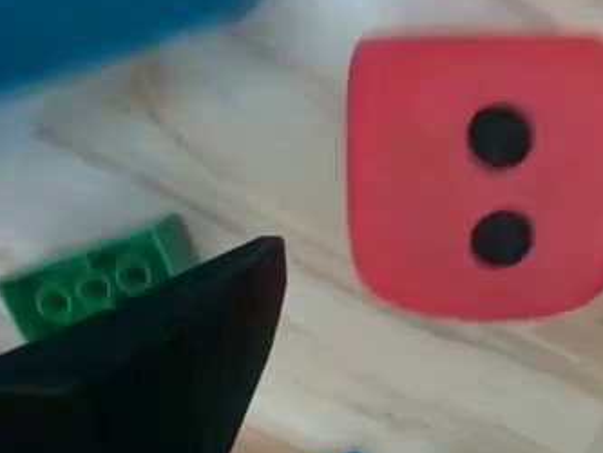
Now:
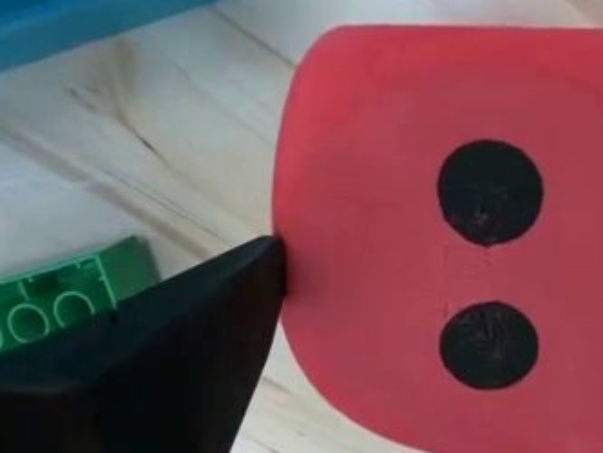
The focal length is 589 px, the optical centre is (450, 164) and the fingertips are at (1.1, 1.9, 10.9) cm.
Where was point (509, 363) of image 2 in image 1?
[515, 247]
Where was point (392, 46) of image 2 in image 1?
[419, 51]
